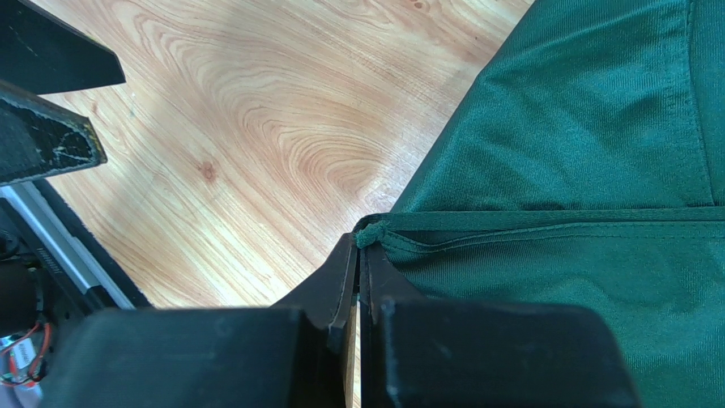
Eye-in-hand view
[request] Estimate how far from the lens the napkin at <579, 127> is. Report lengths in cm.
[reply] 15.6 cm
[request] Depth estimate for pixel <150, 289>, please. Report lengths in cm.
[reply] 27.6 cm
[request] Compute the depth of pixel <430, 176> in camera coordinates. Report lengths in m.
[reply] 0.174 m
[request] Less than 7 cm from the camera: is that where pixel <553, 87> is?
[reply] Nope
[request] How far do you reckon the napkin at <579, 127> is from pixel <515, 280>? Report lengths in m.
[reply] 0.073 m
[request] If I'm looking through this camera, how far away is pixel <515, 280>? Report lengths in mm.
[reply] 168 mm
